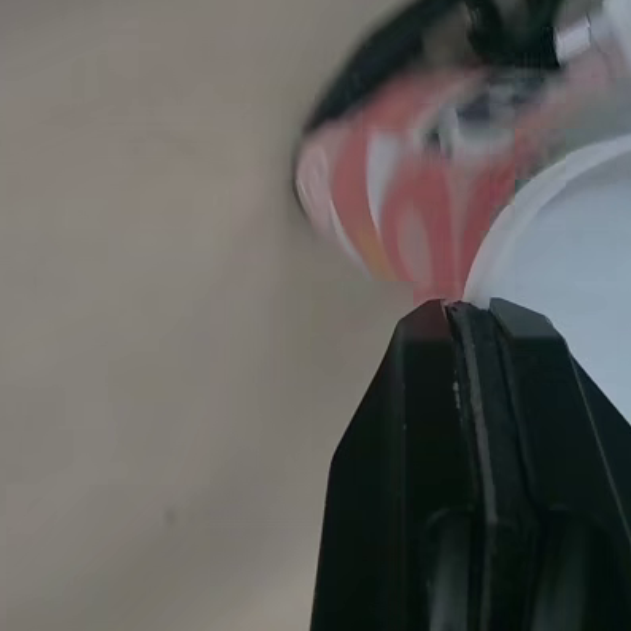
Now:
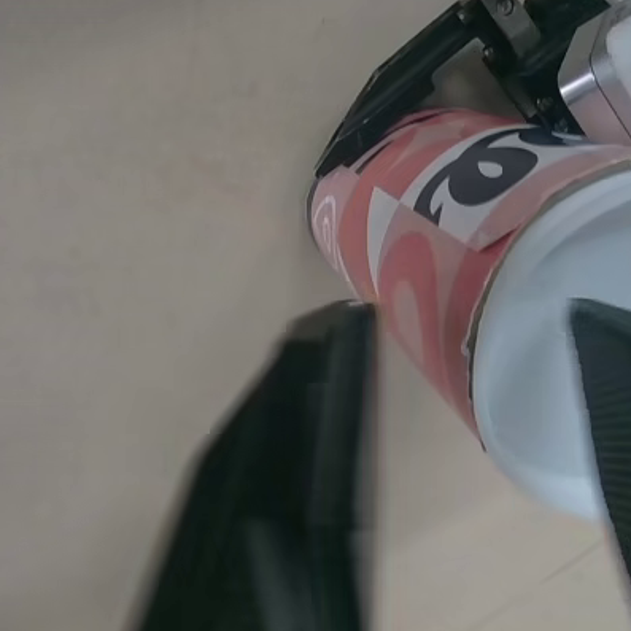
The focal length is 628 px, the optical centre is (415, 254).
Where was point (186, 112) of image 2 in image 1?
[171, 84]
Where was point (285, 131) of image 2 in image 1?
[270, 103]
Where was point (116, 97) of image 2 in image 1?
[98, 70]
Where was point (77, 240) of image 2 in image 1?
[60, 218]
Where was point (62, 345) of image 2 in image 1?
[48, 327]
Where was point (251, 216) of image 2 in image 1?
[239, 190]
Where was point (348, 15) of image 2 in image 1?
out of view
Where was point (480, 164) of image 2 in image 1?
moved
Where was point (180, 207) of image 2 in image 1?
[166, 182]
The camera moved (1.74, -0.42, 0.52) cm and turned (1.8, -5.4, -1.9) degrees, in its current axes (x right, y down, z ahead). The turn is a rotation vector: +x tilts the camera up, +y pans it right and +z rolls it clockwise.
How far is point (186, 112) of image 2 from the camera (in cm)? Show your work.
Match in image 1: (171, 84)
Lens distortion: small
Without the rotation = (171, 84) rotated by (-1.8, 5.4, 1.9) degrees = (244, 103)
Parallax in x = 244 - 186 = 58 px
Pixels from centre = 244 - 415 = -171 px
Depth = (focal length * move right - pixels from centre * move ahead) / parallax = (628 * 1.74 - (-171) * 0.52) / 58 = (1092.72 - (-88.92)) / 58 = 1181.64 / 58 = 20.4 cm
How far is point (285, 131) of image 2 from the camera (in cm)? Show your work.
Match in image 1: (270, 103)
Lens distortion: small
Without the rotation = (270, 103) rotated by (-1.8, 5.4, 1.9) degrees = (337, 122)
Parallax in x = 337 - 285 = 52 px
Pixels from centre = 337 - 415 = -78 px
Depth = (focal length * move right - pixels from centre * move ahead) / parallax = (628 * 1.74 - (-78) * 0.52) / 52 = (1092.72 - (-40.56)) / 52 = 1133.28 / 52 = 21.8 cm
